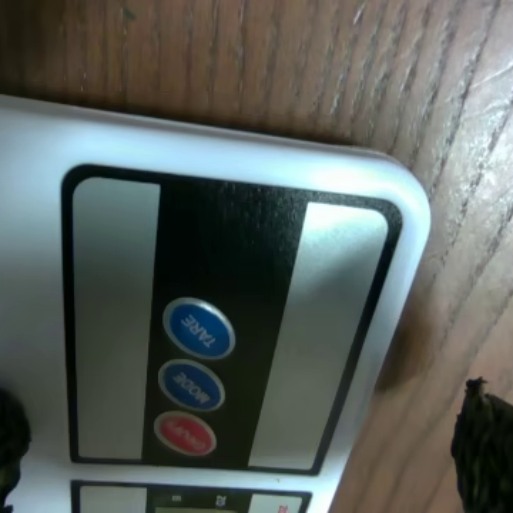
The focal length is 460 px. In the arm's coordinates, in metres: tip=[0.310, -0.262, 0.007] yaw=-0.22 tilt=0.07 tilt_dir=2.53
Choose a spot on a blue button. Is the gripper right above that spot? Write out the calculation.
Blue button: pixel (198, 327)
Going straight down, the gripper lands at: (236, 417)
Gap right in the image ≈ -0.006 m
Gap up in the image ≈ 0.023 m
Image right, in the arm's axes = (cos(yaw), sin(yaw)) = (cos(-0.22), sin(-0.22)) = (0.976, -0.218)
Image up, in the arm's axes = (-sin(yaw), cos(yaw)) = (0.218, 0.976)
Move = gap right · image right + gap up · image up = -0.006 · (0.976, -0.218) + 0.023 · (0.218, 0.976) = (-0.001, 0.024) m
Target = tip + move = (0.310, -0.262) + (-0.001, 0.024) = (0.309, -0.238) m
Distance to move = √((-0.001)² + 0.024²) = 0.024 m
Lined up (within 0.02 m)? 0.024 ≥ 0.02, so no
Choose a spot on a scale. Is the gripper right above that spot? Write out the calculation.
Scale: pixel (141, 270)
Going straight down, the gripper lands at: (236, 417)
Gap right in the image ≈ -0.016 m
Gap up in the image ≈ 0.035 m
Image right, in the arm's axes = (cos(yaw), sin(yaw)) = (cos(-0.22), sin(-0.22)) = (0.976, -0.218)
Image up, in the arm's axes = (-sin(yaw), cos(yaw)) = (0.218, 0.976)
Move = gap right · image right + gap up · image up = -0.016 · (0.976, -0.218) + 0.035 · (0.218, 0.976) = (-0.008, 0.038) m
Target = tip + move = (0.310, -0.262) + (-0.008, 0.038) = (0.302, -0.224) m
Distance to move = √((-0.008)² + 0.038²) = 0.039 m
Lined up (within 0.02 m)? 0.039 ≥ 0.02, so no
